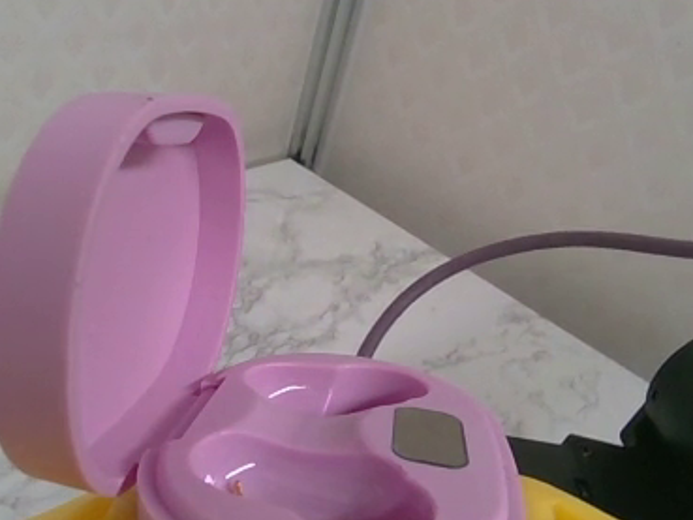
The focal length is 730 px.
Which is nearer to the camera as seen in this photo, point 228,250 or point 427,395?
point 427,395

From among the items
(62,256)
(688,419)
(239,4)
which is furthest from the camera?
(239,4)

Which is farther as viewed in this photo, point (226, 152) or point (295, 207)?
point (295, 207)

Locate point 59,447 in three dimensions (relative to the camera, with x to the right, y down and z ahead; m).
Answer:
(-0.033, 0.021, 0.081)

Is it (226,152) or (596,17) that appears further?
(596,17)

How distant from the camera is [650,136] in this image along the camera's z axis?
2.366 ft

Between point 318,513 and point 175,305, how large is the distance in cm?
5.1

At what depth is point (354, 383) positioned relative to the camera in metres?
0.11

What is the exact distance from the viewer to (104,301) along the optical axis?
0.327 feet

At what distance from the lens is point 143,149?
0.10 m

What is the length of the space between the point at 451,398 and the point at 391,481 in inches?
0.88

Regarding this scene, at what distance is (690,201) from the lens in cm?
71.4

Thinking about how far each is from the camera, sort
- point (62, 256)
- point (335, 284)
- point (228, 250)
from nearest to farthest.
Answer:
point (62, 256) < point (228, 250) < point (335, 284)

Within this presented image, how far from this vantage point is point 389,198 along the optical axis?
931 millimetres

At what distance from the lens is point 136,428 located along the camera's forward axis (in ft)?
0.33

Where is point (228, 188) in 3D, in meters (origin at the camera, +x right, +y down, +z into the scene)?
(-0.020, -0.012, 0.122)

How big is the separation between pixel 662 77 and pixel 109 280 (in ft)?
2.32

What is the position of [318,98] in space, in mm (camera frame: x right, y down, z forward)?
(-36, -201, 931)

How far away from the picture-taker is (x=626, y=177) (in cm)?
74.5

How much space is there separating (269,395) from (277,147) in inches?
34.34

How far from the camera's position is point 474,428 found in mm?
92

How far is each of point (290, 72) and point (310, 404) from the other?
82.9 centimetres
